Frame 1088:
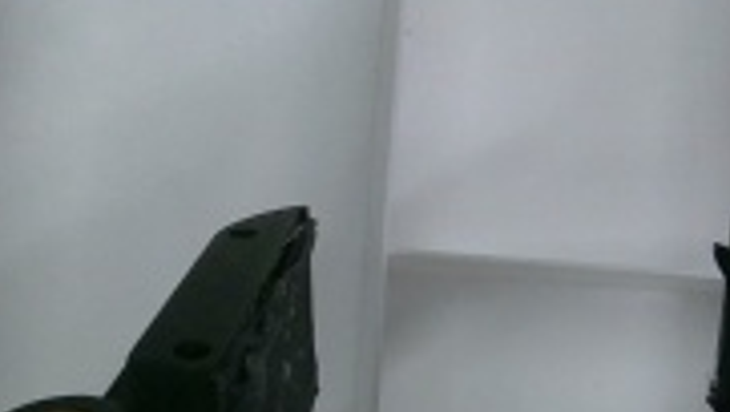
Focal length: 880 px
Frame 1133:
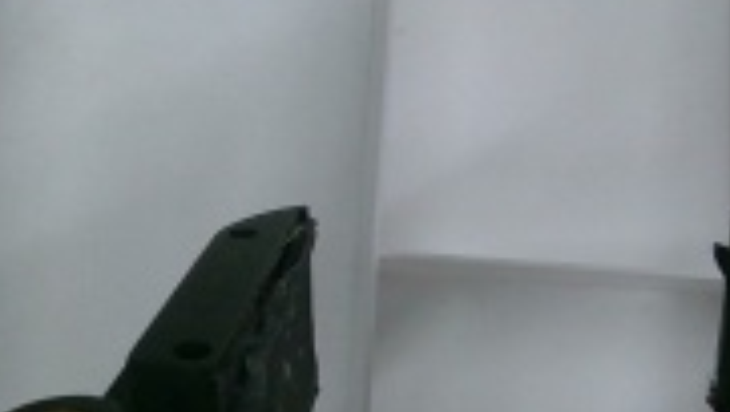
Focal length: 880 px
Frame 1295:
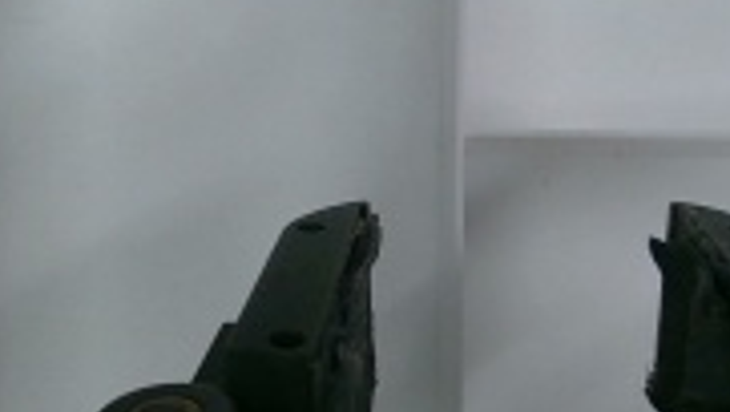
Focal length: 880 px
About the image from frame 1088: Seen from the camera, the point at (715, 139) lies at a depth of 178 mm.
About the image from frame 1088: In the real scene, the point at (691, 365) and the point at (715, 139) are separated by 47 mm, point to point.
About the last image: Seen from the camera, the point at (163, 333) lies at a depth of 142 mm.
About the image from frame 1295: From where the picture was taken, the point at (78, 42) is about 143 mm away.
